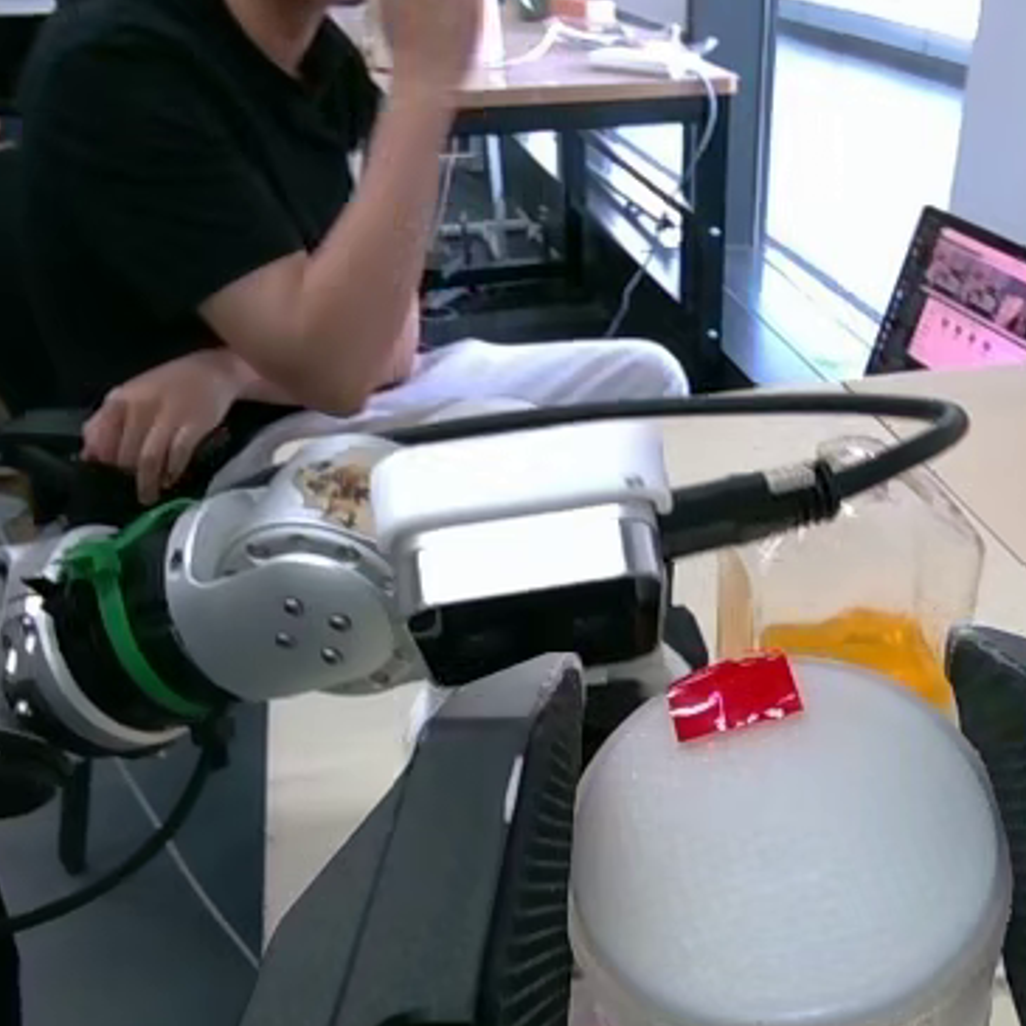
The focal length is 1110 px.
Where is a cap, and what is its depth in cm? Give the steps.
Location: (788, 903)
Opposite edges: (581, 969), (1008, 856)
Apparent size = √((1008 - 581)² + (969 - 856)²) = 442 px
True size ≈ 3.4 cm
Distance from the camera = focal length · true size / apparent size = 1110 · 3.4 / 442 = 8.5 cm
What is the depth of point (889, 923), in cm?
8.0
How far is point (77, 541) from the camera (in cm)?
30.3
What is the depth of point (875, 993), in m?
0.077
